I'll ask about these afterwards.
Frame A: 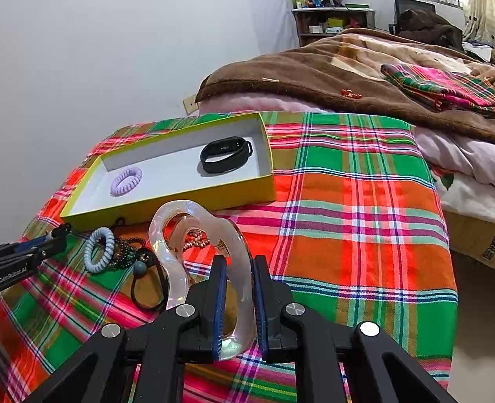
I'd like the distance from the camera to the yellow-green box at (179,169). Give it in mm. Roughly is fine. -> 320 mm
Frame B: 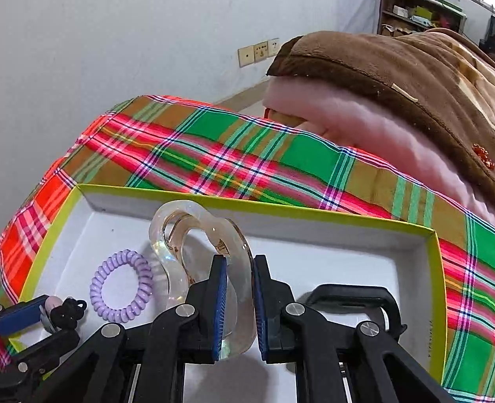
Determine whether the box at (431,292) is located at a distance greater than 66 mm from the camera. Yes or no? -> Yes
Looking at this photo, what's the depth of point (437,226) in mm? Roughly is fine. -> 154 mm
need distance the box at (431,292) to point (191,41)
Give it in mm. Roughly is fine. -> 961 mm
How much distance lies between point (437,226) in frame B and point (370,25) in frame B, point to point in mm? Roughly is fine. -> 2030 mm
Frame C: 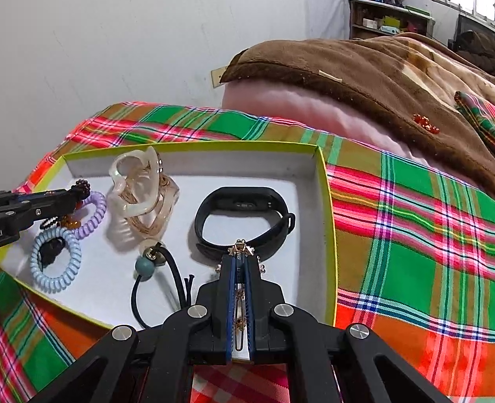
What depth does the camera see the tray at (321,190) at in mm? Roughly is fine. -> 160 mm
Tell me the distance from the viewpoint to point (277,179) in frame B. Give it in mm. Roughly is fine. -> 191 mm
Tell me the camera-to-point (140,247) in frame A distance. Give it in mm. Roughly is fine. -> 231 mm
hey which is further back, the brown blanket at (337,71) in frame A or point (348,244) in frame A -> The brown blanket at (337,71) in frame A
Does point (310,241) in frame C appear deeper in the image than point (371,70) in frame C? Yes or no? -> No
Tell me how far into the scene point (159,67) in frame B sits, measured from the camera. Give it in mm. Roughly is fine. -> 734 mm
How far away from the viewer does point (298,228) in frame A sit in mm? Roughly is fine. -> 211 mm
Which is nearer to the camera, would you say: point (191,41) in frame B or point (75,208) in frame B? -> Point (75,208) in frame B
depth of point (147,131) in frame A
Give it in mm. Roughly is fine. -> 455 mm
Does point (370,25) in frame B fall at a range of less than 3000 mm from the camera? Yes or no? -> Yes
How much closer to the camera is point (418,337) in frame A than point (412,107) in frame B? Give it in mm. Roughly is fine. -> 123 mm
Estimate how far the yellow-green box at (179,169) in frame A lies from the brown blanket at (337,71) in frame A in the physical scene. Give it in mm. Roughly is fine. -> 507 mm
